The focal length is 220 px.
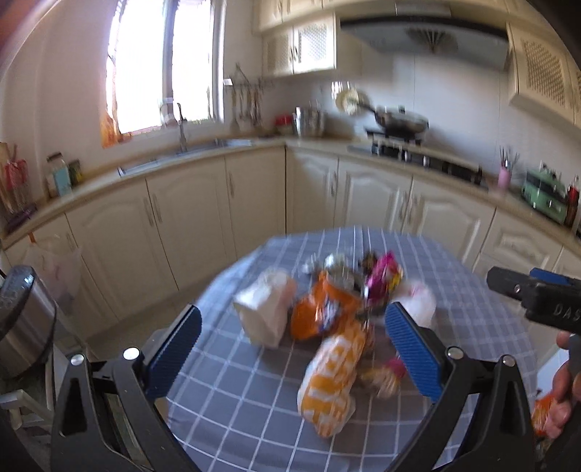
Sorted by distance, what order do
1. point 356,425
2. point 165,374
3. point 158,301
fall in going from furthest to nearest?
point 158,301 → point 356,425 → point 165,374

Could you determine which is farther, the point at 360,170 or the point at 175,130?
the point at 175,130

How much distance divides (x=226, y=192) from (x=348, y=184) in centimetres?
65.4

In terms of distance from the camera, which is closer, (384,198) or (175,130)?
(384,198)

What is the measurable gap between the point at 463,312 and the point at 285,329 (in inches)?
11.49

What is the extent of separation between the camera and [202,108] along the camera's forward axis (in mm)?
1439

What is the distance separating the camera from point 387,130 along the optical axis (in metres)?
1.034

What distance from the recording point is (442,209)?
800mm

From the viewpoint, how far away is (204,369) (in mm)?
218

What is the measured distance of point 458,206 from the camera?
73.6cm

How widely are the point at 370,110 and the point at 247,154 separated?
706mm

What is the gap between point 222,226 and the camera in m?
1.230

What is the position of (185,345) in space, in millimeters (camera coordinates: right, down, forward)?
(-48, 46, 85)

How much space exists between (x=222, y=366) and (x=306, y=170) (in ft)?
4.014

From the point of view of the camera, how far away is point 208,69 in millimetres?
1296

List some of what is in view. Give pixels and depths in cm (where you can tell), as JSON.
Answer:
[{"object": "wrappers", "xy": [326, 326], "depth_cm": 22.8}, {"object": "overexposed window", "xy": [159, 69]}]

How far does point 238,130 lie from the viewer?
5.340 ft

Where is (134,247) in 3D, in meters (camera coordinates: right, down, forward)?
(-0.761, 0.023, 0.889)
